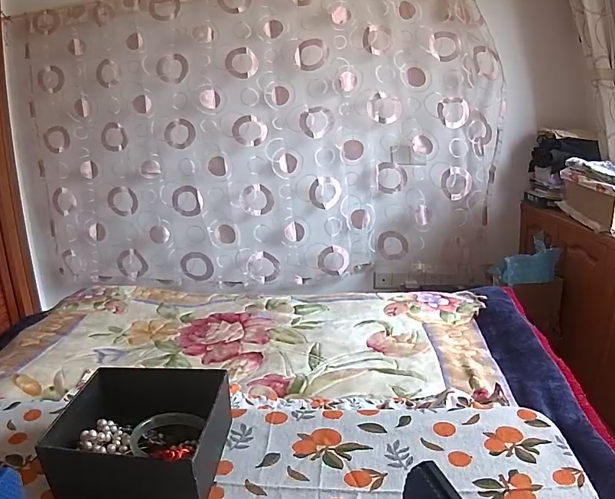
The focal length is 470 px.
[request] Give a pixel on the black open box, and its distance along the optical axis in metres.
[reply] (x=132, y=475), 0.28 m
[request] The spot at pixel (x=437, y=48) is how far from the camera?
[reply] 2.02 m.
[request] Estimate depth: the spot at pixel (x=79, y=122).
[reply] 2.09 m.
